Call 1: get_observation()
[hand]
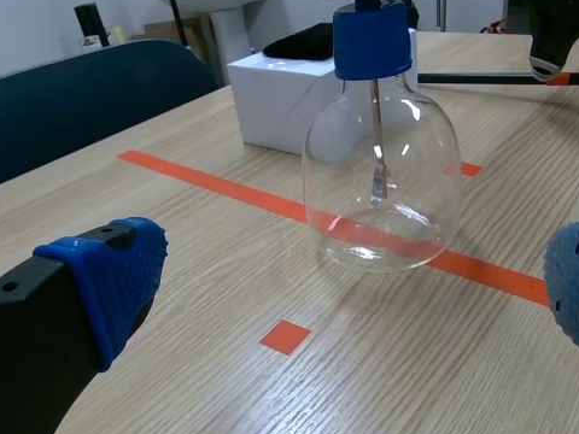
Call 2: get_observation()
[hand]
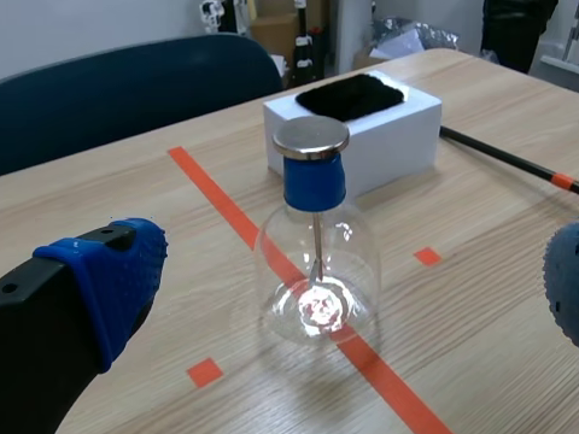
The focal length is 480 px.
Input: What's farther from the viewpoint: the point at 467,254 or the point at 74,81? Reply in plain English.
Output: Ranking the point at 467,254 and the point at 74,81 by depth, the farther comes out as the point at 74,81.
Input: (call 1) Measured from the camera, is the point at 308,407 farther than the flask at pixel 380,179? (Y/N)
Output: N
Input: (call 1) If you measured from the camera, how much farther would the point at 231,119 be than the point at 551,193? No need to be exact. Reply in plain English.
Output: Taking the point at 551,193 as the reference, the point at 231,119 is farther away by 229 millimetres.
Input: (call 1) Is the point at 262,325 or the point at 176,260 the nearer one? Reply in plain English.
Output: Depth-wise, of the point at 262,325 and the point at 176,260, the nearer is the point at 262,325.
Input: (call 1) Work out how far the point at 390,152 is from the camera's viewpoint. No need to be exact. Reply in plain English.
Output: As far as I can tell, the point at 390,152 is 243 millimetres from the camera.
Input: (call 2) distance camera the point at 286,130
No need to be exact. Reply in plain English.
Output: The distance between the lens and the point at 286,130 is 291 millimetres.
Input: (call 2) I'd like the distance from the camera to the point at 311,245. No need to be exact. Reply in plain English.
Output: The distance from the camera to the point at 311,245 is 305 millimetres.
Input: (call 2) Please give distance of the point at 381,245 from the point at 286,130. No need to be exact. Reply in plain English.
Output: The actual distance between the point at 381,245 and the point at 286,130 is close to 186 millimetres.
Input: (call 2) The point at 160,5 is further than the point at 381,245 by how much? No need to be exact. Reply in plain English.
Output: The point at 160,5 is more remote from the camera than the point at 381,245 by 1162 millimetres.
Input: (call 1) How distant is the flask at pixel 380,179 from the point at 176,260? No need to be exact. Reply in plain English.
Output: The flask at pixel 380,179 lies at a distance from the point at 176,260 of about 153 millimetres.
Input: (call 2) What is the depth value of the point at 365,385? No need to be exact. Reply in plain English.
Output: Looking through the camera, the point at 365,385 is about 319 millimetres away.
